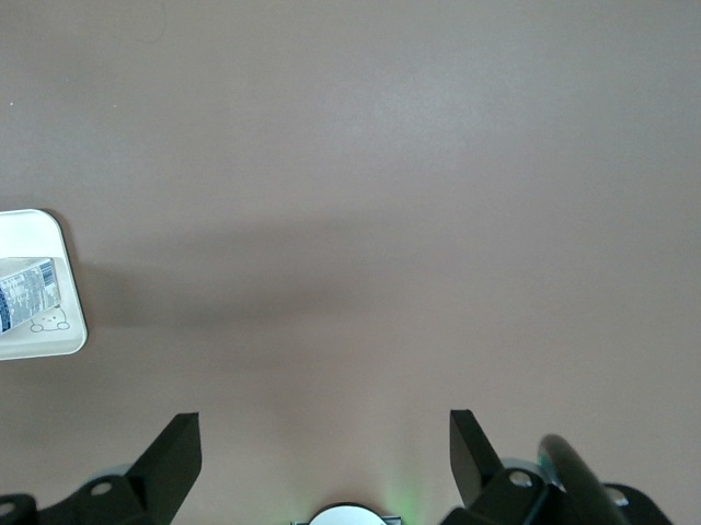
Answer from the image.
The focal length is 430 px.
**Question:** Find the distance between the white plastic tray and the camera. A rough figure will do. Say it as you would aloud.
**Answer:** sixty-three centimetres

